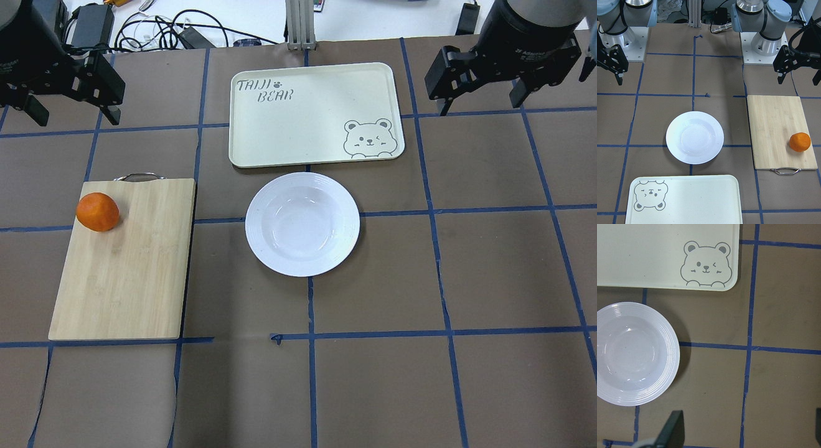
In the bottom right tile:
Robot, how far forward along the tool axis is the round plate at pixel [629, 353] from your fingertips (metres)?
Around 0.333 m

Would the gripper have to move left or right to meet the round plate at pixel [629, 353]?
Left

